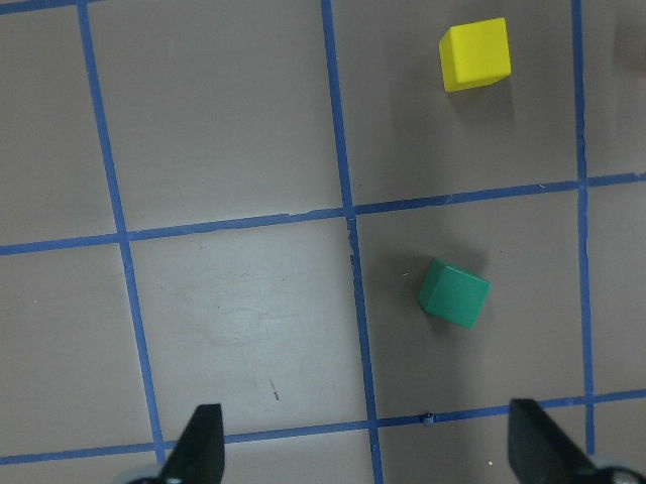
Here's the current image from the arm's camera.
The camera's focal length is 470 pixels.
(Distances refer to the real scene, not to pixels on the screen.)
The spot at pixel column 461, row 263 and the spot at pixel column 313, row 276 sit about 158 mm from each other.
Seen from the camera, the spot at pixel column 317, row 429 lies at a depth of 524 mm.
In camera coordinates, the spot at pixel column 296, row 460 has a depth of 529 mm.
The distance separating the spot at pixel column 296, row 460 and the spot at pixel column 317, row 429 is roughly 45 mm.
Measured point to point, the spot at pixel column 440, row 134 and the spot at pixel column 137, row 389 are 427 mm apart.
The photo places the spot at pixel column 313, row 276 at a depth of 500 mm.
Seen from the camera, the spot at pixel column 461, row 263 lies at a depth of 497 mm.
